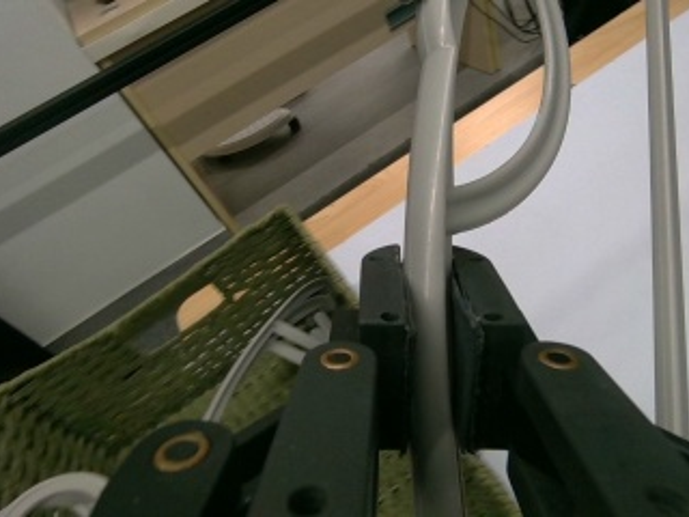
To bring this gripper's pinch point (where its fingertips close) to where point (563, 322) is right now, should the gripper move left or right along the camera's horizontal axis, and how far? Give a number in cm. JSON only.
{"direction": "right", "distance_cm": 15.2}

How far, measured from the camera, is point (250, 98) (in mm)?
1430

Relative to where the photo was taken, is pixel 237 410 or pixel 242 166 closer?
pixel 237 410

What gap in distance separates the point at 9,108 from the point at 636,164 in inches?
52.30

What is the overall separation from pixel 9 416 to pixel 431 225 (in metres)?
0.39

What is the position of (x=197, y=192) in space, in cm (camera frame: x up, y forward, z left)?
(20.2, 147.0, 45.1)

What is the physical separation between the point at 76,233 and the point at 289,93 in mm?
742

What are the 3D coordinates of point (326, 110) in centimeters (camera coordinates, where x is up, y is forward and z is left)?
(63.3, 201.5, 7.5)

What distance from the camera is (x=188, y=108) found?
1368 mm

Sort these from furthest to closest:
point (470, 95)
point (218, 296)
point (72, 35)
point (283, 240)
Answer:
point (470, 95)
point (72, 35)
point (218, 296)
point (283, 240)

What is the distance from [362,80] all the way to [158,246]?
3.808ft

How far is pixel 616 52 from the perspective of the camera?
1.898ft

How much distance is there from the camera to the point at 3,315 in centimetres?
136.8

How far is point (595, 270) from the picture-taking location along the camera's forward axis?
0.37m

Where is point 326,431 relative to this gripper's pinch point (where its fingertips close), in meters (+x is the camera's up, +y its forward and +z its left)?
(-0.013, -0.056, 0.019)

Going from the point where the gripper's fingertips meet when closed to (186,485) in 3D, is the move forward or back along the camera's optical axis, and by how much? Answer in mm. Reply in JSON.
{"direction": "back", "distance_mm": 59}

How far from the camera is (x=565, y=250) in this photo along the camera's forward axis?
392 millimetres

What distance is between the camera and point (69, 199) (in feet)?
4.28

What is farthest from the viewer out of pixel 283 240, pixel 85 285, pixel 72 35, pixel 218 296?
pixel 85 285

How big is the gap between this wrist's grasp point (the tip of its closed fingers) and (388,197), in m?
0.45

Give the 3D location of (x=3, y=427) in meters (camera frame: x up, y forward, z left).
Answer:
(-0.117, 0.338, 0.236)

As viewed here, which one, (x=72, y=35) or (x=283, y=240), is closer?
(x=283, y=240)

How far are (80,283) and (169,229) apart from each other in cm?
29.2

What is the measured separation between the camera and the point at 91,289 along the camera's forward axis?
4.769 ft

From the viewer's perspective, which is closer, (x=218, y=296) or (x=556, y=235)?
(x=556, y=235)

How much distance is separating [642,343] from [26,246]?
4.794ft

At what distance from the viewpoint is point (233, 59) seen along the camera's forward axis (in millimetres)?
1351
